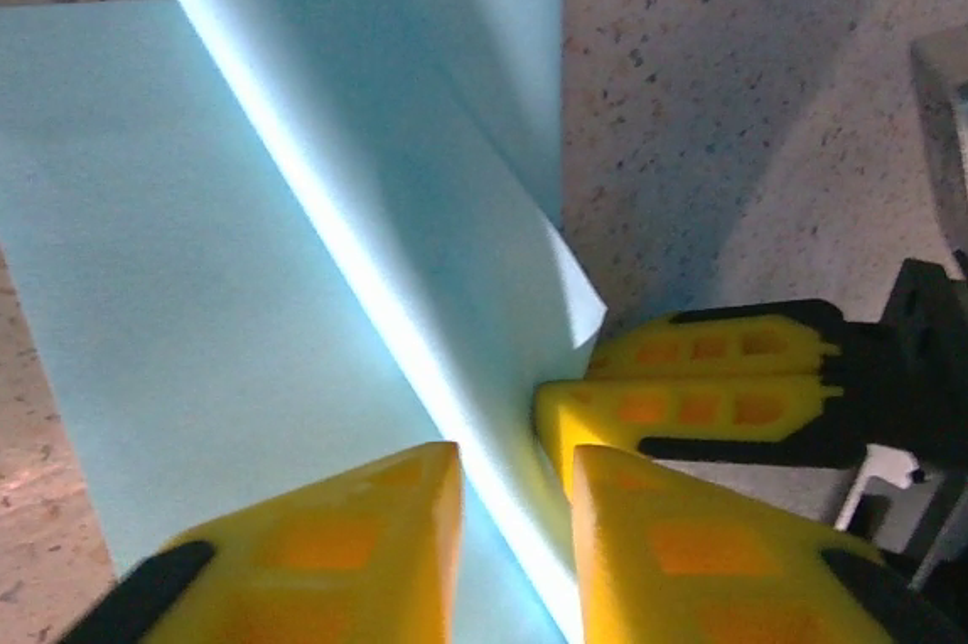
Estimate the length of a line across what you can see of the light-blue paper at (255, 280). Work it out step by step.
Real size ≈ 9.3 cm
Edge pixels: (26, 312), (561, 239)
Size in the image = √((561 - 26)² + (312 - 239)²) = 540 px
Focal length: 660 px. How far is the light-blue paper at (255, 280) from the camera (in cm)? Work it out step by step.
Distance = focal length · real size / size in the image = 660 · 9.3 / 540 = 11.4 cm
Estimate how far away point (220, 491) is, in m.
0.115
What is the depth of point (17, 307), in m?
0.091
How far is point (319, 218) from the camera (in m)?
0.109
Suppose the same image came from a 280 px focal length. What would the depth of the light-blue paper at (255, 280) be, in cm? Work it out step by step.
Distance = focal length · real size / size in the image = 280 · 9.3 / 540 = 4.8 cm
